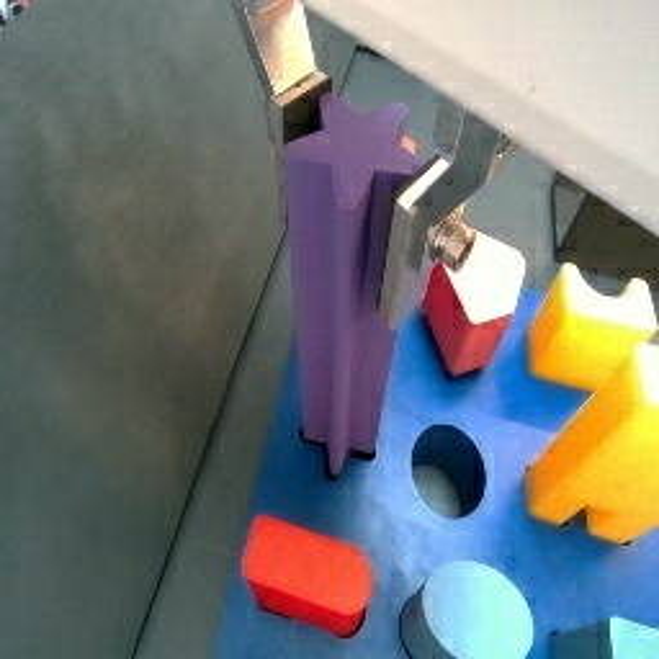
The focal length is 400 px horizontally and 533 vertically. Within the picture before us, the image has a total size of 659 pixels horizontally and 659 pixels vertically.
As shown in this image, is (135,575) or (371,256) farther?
(135,575)

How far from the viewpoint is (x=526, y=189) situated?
0.422 meters

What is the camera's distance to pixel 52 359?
0.222 meters

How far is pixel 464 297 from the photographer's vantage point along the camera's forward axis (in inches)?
8.89

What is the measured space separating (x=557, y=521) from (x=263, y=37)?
0.745 ft

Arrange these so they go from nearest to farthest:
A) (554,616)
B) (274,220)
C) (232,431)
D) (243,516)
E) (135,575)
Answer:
(554,616)
(135,575)
(243,516)
(232,431)
(274,220)

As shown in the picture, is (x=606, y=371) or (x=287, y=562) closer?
(x=287, y=562)

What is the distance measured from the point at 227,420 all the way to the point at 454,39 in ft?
0.869

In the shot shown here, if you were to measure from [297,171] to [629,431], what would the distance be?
0.476ft

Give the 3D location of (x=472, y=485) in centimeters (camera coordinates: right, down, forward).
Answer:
(9.4, 7.2, 25.2)

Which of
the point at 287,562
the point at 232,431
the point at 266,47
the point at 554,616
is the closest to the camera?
the point at 266,47

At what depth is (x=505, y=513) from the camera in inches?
8.80

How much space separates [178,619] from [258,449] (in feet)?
0.306

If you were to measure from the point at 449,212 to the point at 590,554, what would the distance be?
0.192m

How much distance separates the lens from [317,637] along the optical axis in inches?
7.71

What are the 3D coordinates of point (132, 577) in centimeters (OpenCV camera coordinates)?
(-11.2, 10.9, 23.6)

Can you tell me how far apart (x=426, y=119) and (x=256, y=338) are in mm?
297

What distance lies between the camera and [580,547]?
0.708 feet

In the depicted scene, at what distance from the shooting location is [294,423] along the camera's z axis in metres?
0.247

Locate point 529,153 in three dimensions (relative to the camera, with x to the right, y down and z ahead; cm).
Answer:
(23.3, -15.1, 44.9)

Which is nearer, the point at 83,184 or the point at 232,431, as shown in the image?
the point at 83,184

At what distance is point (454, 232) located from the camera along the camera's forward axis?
108mm

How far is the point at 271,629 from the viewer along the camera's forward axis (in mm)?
198
